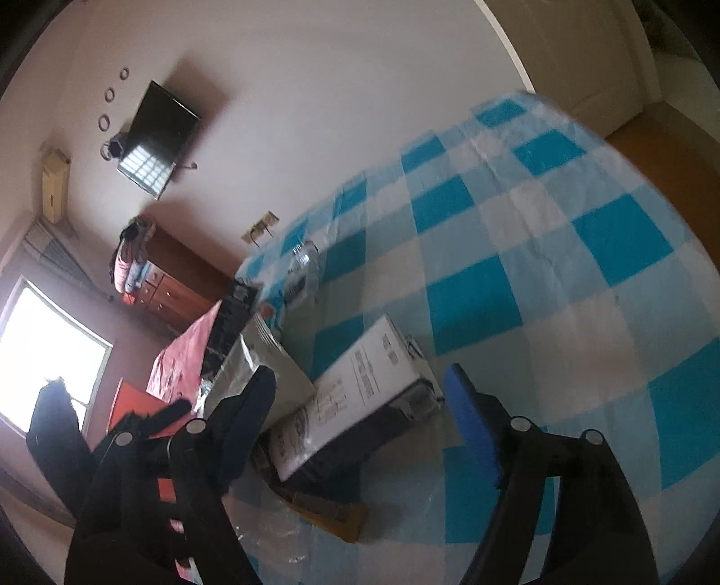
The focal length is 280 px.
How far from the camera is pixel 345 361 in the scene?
172mm

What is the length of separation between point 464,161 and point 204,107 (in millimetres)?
1496

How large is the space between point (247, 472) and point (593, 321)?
0.310m

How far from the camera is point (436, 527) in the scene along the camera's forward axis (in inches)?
4.23

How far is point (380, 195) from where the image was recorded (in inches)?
12.44

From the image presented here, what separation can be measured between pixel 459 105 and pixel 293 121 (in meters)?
0.815

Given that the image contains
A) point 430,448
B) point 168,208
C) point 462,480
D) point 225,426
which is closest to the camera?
point 225,426

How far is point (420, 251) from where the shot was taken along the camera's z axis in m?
0.224

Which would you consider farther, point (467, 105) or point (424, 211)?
point (467, 105)

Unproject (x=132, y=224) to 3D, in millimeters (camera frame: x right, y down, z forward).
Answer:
(-1678, -536, 1449)

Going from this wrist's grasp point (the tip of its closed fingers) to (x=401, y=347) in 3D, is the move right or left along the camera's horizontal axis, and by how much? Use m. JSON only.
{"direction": "right", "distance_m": 0.020}

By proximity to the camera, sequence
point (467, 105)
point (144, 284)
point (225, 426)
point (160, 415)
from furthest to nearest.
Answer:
1. point (144, 284)
2. point (467, 105)
3. point (160, 415)
4. point (225, 426)

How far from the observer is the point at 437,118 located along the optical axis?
109.8 cm

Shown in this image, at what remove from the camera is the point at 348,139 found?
1.230 metres

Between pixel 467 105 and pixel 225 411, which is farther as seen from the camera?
pixel 467 105

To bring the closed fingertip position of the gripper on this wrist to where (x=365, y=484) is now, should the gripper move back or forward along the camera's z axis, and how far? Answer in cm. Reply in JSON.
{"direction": "forward", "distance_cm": 1.9}

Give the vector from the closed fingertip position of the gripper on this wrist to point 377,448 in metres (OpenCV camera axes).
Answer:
(0.008, 0.056, 0.024)

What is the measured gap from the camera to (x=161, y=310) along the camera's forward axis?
209.6 cm

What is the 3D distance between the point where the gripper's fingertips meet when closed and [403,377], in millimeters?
20

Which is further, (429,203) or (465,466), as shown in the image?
(429,203)

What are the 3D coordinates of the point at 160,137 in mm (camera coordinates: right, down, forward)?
(-1132, -897, 1043)

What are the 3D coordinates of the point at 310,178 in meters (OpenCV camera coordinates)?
(-0.295, -0.669, 1.432)

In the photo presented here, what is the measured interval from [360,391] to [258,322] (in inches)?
4.59

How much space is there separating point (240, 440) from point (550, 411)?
138mm

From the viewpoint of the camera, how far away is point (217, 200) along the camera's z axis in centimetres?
154.2

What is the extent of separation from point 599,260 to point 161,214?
90.57 inches

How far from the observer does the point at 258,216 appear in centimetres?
165.5
